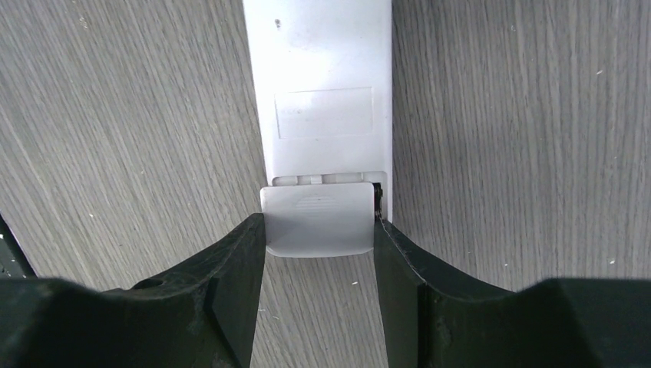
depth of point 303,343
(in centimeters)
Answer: 19.2 cm
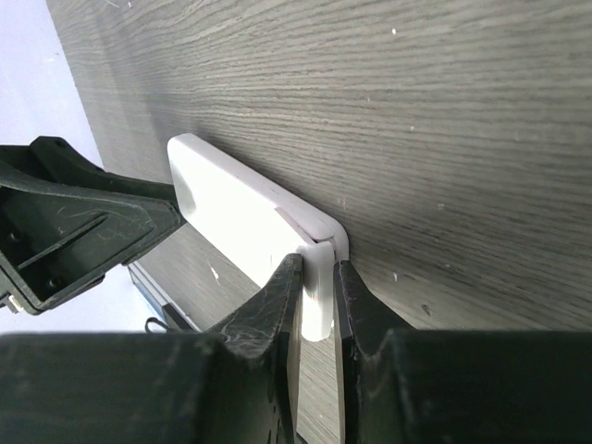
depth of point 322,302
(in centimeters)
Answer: 15.1 cm
